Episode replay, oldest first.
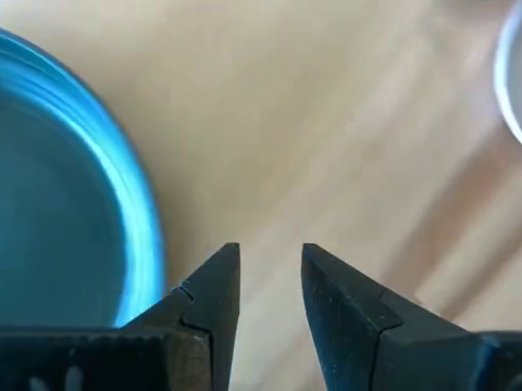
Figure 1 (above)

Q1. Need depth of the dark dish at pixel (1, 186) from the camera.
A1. 0.291 meters.

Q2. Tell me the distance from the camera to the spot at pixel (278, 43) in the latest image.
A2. 0.299 meters.

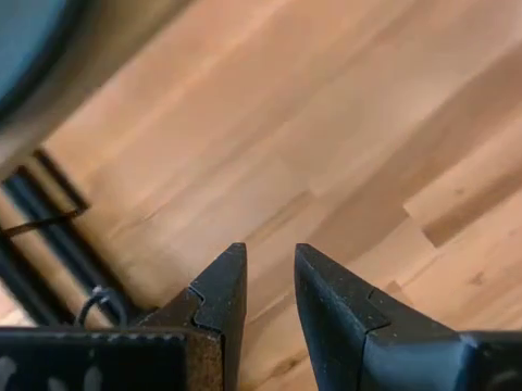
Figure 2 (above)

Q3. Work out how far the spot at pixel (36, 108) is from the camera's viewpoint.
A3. 0.138 meters.

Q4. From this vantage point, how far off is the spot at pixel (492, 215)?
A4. 0.275 meters.

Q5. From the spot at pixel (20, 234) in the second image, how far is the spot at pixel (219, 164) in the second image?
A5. 0.181 meters.

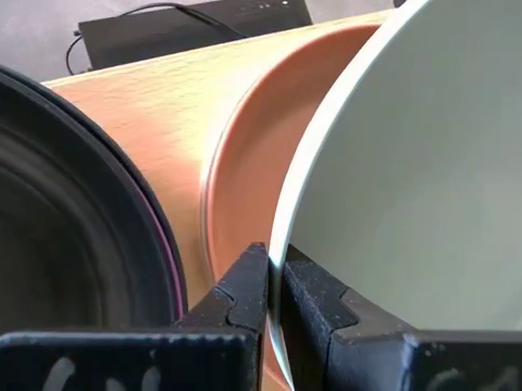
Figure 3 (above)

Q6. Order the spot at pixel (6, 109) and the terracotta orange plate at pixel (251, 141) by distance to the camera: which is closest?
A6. The spot at pixel (6, 109).

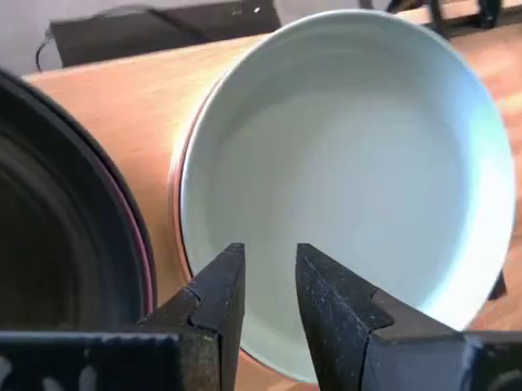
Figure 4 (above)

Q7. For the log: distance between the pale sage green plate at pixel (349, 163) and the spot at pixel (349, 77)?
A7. 0.050 meters.

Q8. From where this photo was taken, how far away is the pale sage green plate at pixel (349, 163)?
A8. 0.220 meters.

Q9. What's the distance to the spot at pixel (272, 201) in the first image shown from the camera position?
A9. 0.305 meters.

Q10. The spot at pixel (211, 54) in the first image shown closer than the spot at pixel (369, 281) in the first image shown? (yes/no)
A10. No.

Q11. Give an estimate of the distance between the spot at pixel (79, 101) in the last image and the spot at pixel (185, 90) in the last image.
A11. 0.052 meters.

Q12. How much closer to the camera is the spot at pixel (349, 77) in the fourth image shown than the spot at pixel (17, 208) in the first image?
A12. 0.085 meters.

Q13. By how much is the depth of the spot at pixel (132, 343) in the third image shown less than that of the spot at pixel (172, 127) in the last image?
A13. 0.148 meters.

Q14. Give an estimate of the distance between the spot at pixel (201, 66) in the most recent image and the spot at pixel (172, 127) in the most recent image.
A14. 0.037 meters.

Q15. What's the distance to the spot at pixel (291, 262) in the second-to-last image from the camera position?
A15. 0.090 meters.

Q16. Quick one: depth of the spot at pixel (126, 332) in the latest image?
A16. 0.035 meters.

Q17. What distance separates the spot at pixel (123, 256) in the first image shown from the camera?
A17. 0.299 meters.

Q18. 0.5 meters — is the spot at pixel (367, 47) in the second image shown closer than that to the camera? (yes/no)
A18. Yes.

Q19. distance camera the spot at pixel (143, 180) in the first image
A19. 0.296 meters.

